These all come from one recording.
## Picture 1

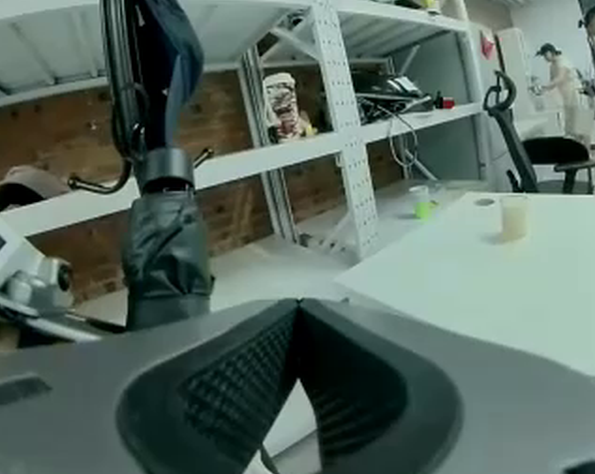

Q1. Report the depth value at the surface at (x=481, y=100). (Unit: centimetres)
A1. 118.3 centimetres

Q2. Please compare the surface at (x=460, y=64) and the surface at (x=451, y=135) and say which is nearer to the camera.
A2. the surface at (x=460, y=64)

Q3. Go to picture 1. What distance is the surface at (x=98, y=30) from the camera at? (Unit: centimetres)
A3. 52.3 centimetres

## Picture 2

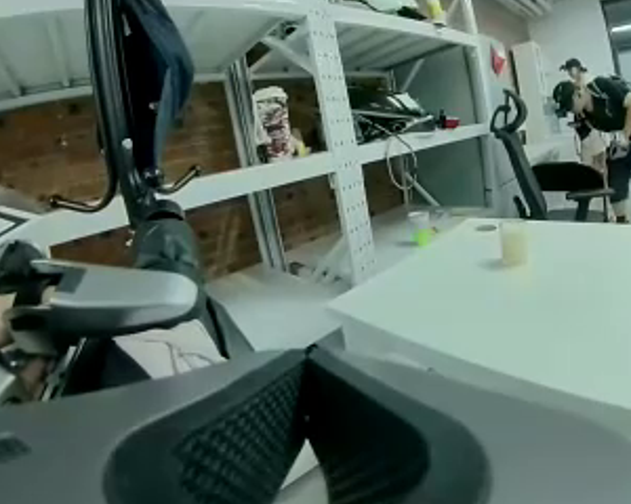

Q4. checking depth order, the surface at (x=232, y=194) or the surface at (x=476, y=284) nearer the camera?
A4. the surface at (x=476, y=284)

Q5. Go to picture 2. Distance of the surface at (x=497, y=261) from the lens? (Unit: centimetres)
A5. 61.0 centimetres

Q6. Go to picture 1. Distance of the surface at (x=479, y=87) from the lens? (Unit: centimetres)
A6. 115.6 centimetres

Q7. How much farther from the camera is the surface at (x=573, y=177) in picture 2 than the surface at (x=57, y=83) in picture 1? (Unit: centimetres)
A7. 59.7 centimetres

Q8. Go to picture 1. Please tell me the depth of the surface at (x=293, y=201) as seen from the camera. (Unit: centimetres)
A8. 146.3 centimetres

